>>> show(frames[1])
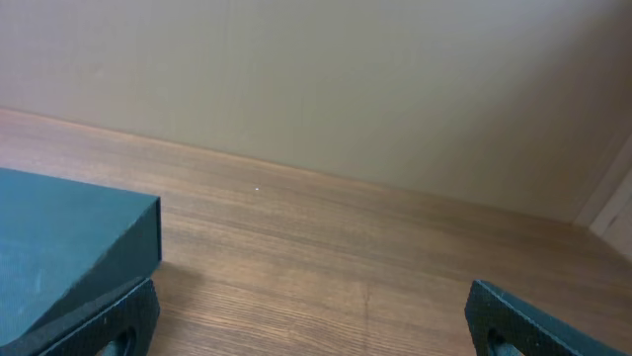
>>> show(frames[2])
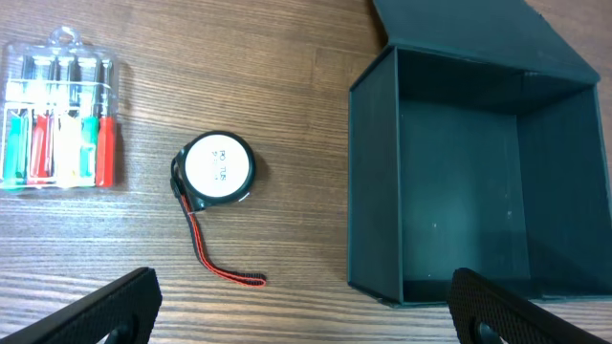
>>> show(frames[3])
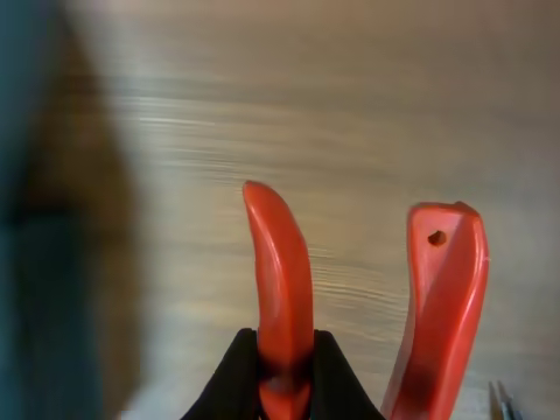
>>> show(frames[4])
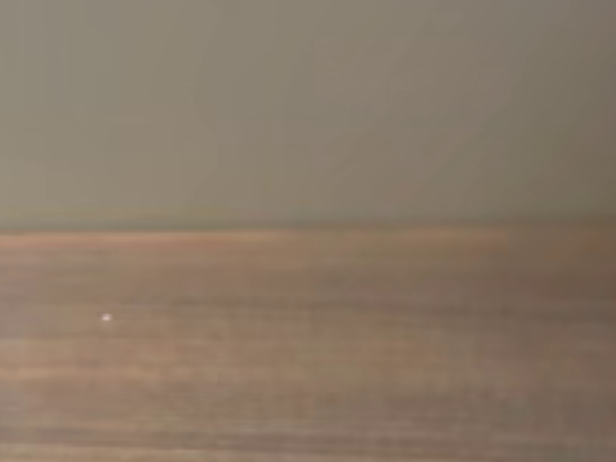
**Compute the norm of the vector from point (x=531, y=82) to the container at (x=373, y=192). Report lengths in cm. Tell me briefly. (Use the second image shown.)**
Around 17.4 centimetres, point to point.

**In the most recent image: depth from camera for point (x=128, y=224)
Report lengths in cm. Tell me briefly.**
Approximately 63.2 centimetres.

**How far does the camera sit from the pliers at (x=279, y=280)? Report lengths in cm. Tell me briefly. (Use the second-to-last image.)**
Estimated at 8.3 centimetres.

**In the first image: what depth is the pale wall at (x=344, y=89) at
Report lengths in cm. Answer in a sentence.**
The depth is 57.4 centimetres.

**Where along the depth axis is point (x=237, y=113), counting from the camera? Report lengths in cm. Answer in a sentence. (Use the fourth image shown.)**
Its depth is about 60.3 centimetres.

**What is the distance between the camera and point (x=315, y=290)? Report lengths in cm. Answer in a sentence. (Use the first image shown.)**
The depth is 35.3 centimetres.

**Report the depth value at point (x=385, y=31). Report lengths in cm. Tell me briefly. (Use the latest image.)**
Looks like 58.5 centimetres.

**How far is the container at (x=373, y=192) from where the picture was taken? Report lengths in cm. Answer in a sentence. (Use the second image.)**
It's about 23.5 centimetres away.

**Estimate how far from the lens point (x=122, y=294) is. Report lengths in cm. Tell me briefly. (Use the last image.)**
55.2 centimetres.

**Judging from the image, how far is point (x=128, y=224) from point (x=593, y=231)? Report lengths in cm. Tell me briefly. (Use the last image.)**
Around 28.3 centimetres.

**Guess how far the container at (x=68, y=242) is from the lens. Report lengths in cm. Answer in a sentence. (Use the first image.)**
The container at (x=68, y=242) sits about 23.7 centimetres away.

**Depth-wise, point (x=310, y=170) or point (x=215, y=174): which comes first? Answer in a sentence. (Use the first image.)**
Point (x=215, y=174) is nearer the lens.

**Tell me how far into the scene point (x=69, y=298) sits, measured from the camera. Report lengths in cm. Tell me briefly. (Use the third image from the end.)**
Depth: 21.7 centimetres.

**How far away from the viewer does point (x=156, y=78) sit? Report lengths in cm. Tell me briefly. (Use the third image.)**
26.1 centimetres from the camera.

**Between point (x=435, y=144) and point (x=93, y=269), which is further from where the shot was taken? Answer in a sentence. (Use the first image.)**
Point (x=435, y=144) is more distant.

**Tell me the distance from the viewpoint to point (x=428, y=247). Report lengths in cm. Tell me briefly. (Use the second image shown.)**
Approximately 28.9 centimetres.

